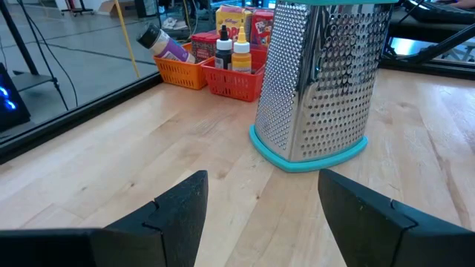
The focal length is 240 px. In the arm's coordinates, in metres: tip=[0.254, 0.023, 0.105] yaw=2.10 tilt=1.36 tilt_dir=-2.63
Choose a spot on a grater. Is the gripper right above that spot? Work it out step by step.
Grater: at (329, 33)
Where the gripper would land: below the picture
Error right in the picture ≈ 0.071 m
Error up in the picture ≈ 0.155 m
Picture right, in the arm's axes = (cos(yaw), sin(yaw)) = (cos(2.10), sin(2.10)) = (-0.505, 0.863)
Picture up, in the arm's axes = (-sin(yaw), cos(yaw)) = (-0.863, -0.505)
Move = error right * picture right + error up * picture up = 0.071 * (-0.505, 0.863) + 0.155 * (-0.863, -0.505) = (-0.170, -0.017) m
New position = tip + move = (0.254, 0.023) + (-0.170, -0.017) = (0.084, 0.006) m
Distance to move = sqrt((-0.170)^2 + (-0.017)^2) = 0.171 m
Lined up (within 0.02 m)? 0.171 >= 0.02, so no
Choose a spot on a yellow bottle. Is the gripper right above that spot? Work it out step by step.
Yellow bottle: at (241, 61)
Where the gripper would land: below the picture
Error right in the picture ≈ -0.005 m
Error up in the picture ≈ 0.341 m
Picture right, in the arm's axes = (cos(yaw), sin(yaw)) = (cos(2.10), sin(2.10)) = (-0.505, 0.863)
Picture up, in the arm's axes = (-sin(yaw), cos(yaw)) = (-0.863, -0.505)
Move = error right * picture right + error up * picture up = -0.005 * (-0.505, 0.863) + 0.341 * (-0.863, -0.505) = (-0.292, -0.177) m
New position = tip + move = (0.254, 0.023) + (-0.292, -0.177) = (-0.038, -0.154) m
Distance to move = sqrt((-0.292)^2 + (-0.177)^2) = 0.341 m
Lined up (within 0.02 m)? 0.341 >= 0.02, so no
